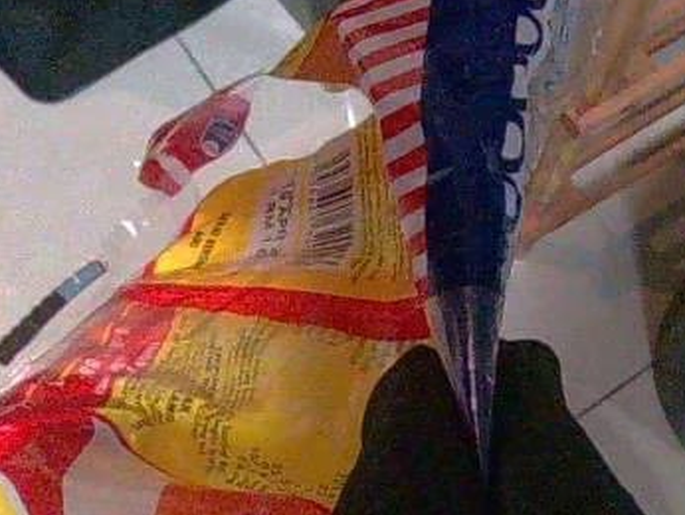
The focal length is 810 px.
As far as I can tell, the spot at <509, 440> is 7.3 centimetres from the camera.
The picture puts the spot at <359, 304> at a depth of 14.5 centimetres.
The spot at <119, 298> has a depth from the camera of 19.7 centimetres.
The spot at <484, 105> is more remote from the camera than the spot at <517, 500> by 3.4 centimetres.
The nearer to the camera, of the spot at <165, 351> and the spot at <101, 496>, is the spot at <101, 496>.
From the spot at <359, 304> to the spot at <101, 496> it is 5.3 centimetres.
